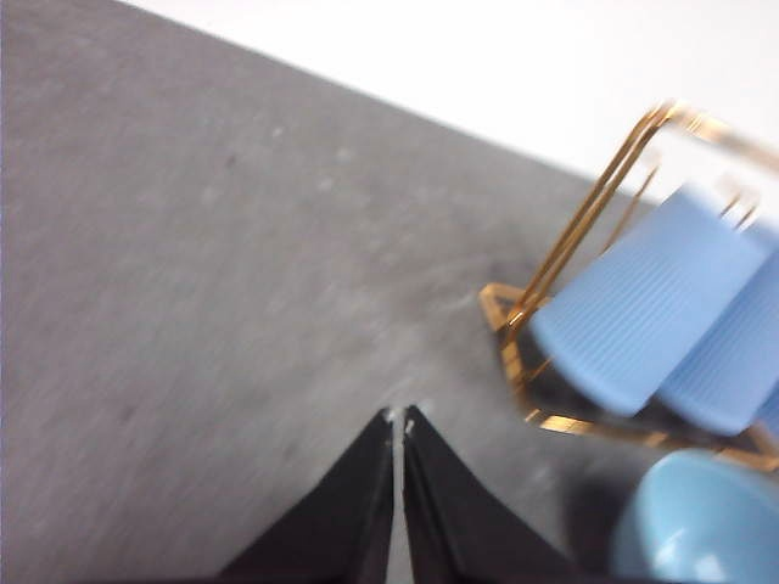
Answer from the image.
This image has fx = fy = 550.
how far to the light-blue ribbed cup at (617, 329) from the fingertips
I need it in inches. 8.3 in.
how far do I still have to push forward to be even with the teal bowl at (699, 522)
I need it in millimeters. 128 mm.
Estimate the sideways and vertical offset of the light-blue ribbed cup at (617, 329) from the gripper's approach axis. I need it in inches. Right: 4.6 in, then down: 2.0 in.
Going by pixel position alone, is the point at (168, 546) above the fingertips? Nope.
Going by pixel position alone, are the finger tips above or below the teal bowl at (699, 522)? Above.
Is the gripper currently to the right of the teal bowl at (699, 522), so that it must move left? Nope.
